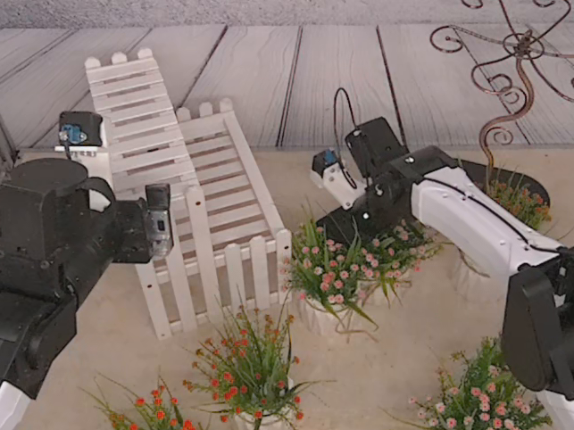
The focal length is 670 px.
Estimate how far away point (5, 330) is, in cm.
46.4
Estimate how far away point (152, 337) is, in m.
0.976
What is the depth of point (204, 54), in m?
1.116
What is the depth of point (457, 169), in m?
0.769
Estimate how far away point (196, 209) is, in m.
0.808
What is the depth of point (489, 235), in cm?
68.3
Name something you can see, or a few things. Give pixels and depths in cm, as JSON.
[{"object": "bronze wire scroll stand", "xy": [520, 48], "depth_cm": 92.5}]
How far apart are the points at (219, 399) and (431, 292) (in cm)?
41.1
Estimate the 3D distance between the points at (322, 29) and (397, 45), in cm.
12.8
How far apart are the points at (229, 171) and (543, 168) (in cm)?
57.8
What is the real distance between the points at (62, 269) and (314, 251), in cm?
43.0
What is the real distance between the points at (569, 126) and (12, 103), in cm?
100.5
